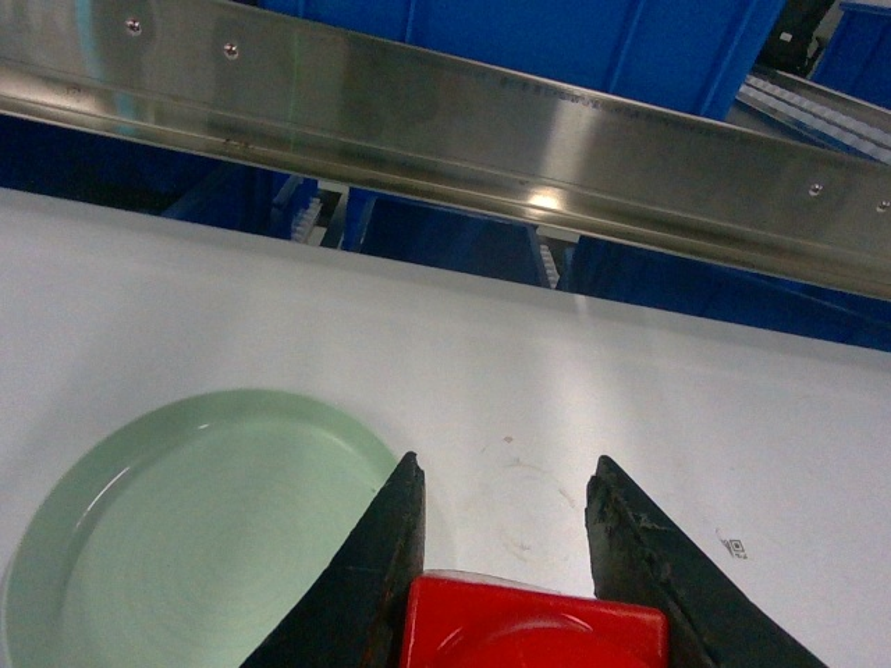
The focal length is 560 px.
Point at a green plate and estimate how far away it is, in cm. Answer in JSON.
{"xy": [183, 530], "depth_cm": 27.8}
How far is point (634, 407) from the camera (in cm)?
42.0
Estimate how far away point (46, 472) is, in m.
0.287
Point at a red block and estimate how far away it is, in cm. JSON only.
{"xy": [536, 633], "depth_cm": 6.6}
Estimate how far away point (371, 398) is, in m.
0.368
